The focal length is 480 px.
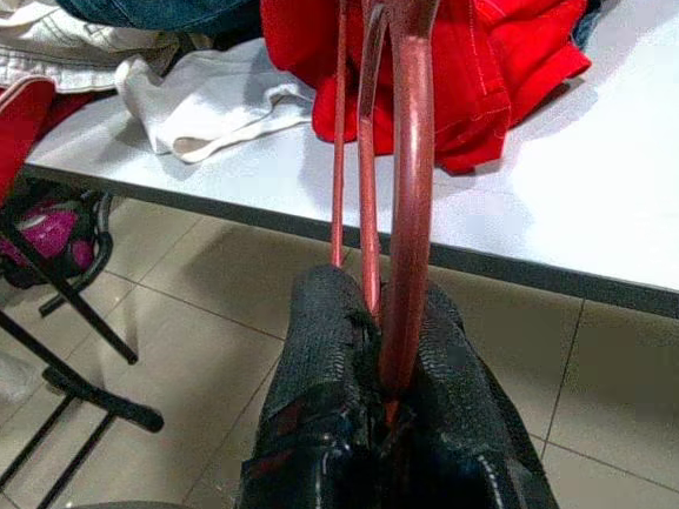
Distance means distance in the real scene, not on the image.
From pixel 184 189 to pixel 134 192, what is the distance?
55mm

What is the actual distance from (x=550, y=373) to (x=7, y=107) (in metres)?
0.890

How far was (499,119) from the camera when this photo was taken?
21.5cm

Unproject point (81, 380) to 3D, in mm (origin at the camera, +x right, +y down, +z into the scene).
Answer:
(-599, 292, 1091)

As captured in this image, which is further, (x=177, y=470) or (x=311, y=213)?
(x=177, y=470)

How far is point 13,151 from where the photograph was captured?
15.54 inches

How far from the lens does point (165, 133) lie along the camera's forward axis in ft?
1.034

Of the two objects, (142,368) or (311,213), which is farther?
(142,368)

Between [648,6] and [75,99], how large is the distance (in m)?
0.471

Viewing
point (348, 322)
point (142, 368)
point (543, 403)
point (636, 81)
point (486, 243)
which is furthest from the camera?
point (142, 368)

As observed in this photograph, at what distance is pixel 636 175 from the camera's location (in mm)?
217

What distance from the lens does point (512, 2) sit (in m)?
0.251

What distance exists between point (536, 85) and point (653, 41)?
0.102 meters

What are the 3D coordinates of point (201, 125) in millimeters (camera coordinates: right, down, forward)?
(-95, -89, 321)

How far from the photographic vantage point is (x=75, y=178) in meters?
0.362

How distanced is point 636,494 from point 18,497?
3.855ft

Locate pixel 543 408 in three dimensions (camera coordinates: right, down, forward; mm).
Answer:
(359, 272, 845)

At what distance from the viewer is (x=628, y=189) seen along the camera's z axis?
0.695ft

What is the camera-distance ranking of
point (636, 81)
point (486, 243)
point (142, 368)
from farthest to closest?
point (142, 368) → point (636, 81) → point (486, 243)

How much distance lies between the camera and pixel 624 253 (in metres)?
0.190

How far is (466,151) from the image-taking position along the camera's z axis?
0.759 ft

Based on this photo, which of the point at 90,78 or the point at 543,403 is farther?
the point at 543,403

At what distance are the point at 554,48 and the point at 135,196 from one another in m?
0.280
